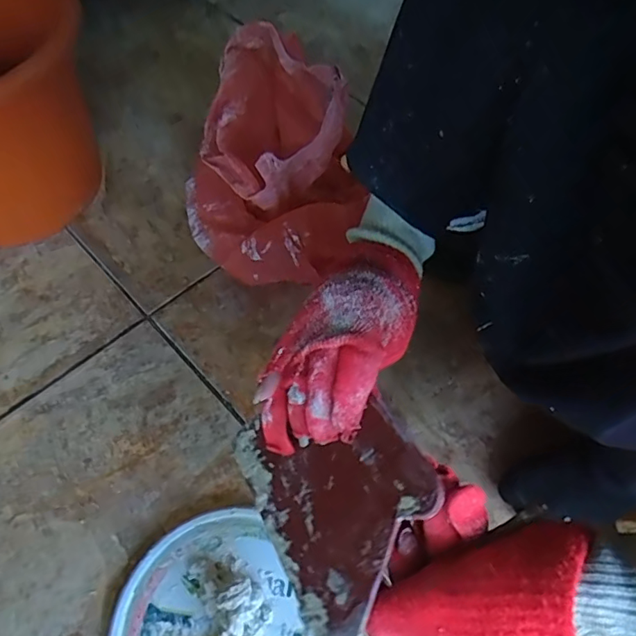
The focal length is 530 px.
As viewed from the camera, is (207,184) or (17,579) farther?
(207,184)

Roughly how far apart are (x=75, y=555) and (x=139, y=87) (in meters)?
0.62

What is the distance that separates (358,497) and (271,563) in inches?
5.75

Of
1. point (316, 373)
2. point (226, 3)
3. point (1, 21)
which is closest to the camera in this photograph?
point (316, 373)

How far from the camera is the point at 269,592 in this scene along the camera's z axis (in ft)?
1.30

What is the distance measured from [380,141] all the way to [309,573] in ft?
0.83

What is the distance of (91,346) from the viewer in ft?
1.70

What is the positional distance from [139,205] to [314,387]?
40.1cm

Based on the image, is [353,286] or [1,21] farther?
[1,21]

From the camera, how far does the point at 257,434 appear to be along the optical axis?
1.267 ft

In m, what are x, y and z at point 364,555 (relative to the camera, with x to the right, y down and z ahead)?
(0.026, 0.130, 0.289)

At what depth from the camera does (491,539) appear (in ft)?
0.92

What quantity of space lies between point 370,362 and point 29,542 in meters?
0.33

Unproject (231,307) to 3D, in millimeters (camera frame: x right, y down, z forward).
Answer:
(-89, -11, 544)

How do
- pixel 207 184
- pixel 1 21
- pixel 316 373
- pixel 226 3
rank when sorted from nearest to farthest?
pixel 316 373
pixel 207 184
pixel 1 21
pixel 226 3

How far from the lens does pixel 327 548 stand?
0.31 metres

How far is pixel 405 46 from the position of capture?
0.797ft

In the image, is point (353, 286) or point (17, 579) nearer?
point (353, 286)

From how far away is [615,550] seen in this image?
255 millimetres

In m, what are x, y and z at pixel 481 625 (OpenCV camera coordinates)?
(0.079, 0.148, 0.253)

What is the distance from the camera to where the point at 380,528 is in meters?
0.29

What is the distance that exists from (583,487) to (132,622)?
358 millimetres

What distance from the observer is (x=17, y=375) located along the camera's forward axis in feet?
1.64
